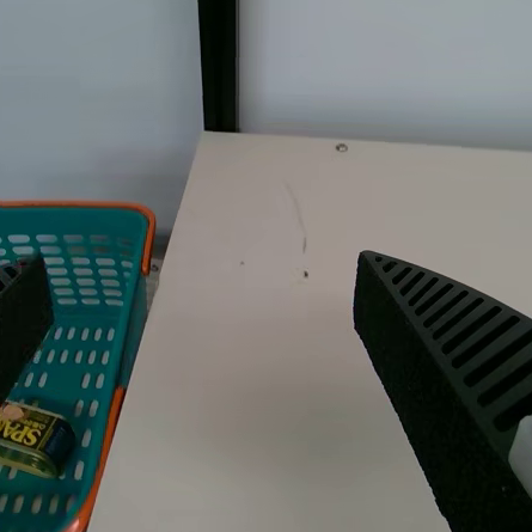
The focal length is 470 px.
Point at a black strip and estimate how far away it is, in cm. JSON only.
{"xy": [225, 7], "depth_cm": 47.4}
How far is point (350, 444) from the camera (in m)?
0.31
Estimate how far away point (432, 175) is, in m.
0.51
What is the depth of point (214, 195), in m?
0.49
